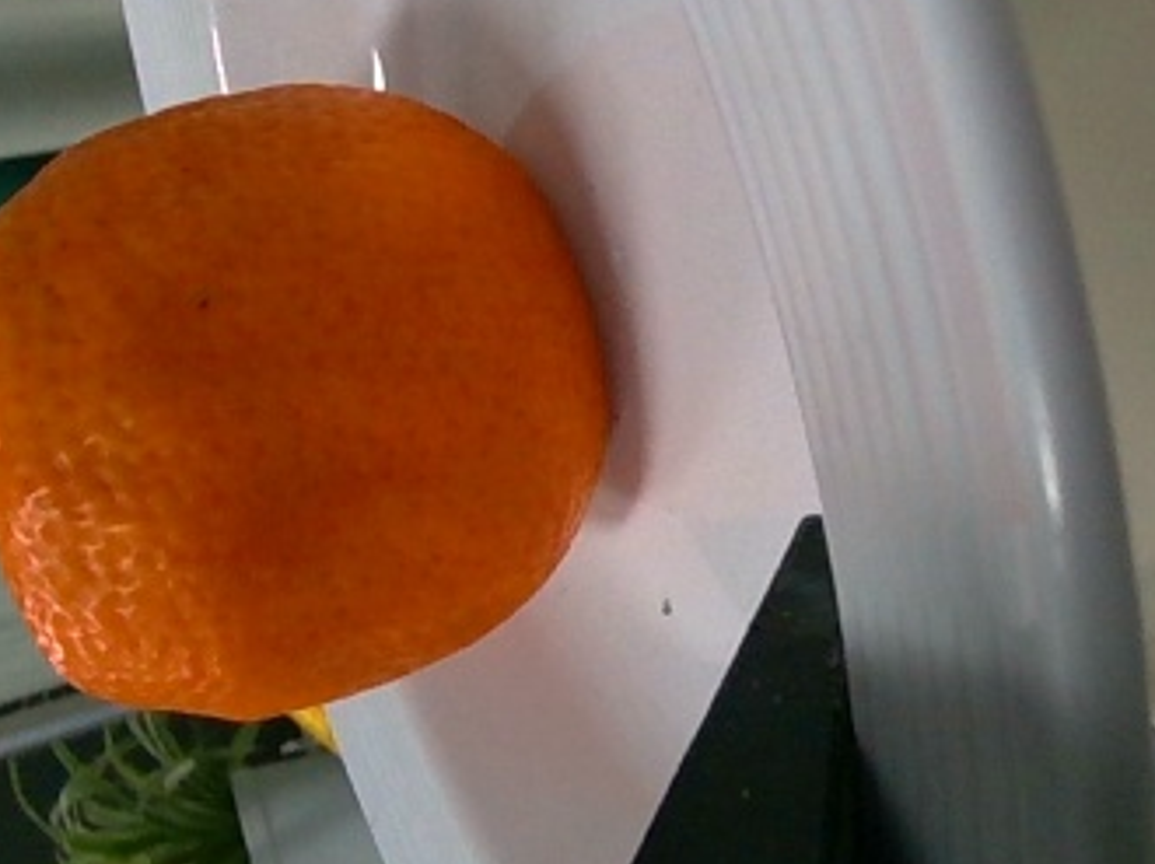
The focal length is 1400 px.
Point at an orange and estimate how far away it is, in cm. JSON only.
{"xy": [274, 369], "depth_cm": 13.4}
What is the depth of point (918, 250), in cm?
5.8
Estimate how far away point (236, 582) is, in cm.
13.2
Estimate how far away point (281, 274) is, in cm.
13.8
